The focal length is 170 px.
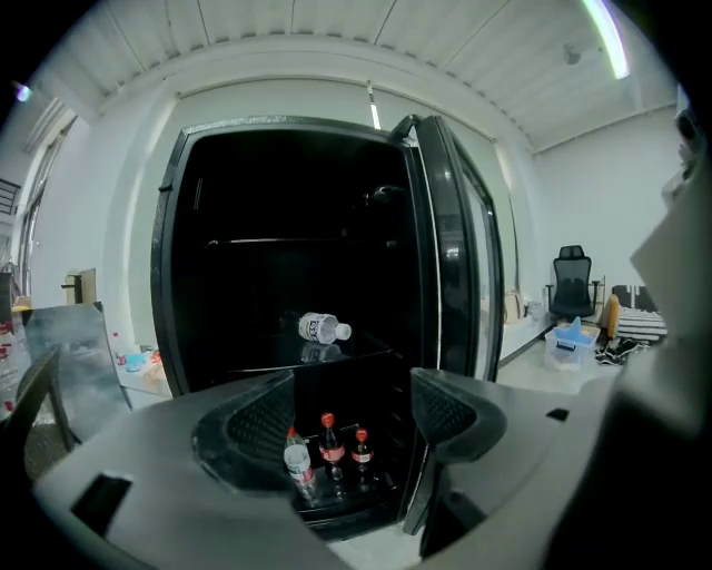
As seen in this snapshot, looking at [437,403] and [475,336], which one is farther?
[475,336]

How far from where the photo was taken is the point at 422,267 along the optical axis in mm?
225

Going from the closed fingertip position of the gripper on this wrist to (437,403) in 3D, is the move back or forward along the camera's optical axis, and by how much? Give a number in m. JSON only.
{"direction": "back", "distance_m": 0.048}

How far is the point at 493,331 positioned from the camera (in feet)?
1.317

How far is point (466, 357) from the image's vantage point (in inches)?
6.99

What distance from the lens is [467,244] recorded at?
173 millimetres

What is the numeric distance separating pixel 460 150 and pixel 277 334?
0.593 m

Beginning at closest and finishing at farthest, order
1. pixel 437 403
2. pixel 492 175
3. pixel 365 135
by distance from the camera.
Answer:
pixel 437 403 → pixel 365 135 → pixel 492 175

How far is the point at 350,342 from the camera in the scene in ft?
1.132

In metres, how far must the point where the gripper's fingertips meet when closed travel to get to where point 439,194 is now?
0.223

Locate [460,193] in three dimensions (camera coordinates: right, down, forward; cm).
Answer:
(12.9, -11.6, 17.1)

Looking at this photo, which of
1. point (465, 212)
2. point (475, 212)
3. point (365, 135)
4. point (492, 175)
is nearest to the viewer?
point (465, 212)

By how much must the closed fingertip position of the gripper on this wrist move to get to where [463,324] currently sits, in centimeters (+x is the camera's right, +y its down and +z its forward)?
(12.5, -0.8, 7.3)

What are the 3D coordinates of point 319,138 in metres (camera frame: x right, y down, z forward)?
(-0.050, -0.213, 0.192)

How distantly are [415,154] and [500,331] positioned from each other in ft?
1.674

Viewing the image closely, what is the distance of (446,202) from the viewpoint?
187 mm

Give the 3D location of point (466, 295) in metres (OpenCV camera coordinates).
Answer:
(0.133, 0.010, 0.178)

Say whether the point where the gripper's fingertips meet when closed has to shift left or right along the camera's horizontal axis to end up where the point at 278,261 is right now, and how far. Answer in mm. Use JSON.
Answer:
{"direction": "left", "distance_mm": 227}

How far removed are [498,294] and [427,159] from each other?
0.425 m

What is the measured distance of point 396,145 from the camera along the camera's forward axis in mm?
216

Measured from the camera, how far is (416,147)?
0.208 meters

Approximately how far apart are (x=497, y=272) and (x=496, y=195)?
1.850 meters

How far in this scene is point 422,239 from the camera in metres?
0.222

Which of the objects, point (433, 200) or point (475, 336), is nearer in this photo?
point (475, 336)

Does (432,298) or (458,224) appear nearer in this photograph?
(458,224)

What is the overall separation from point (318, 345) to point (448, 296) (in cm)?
26.8

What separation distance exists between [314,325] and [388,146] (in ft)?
1.169
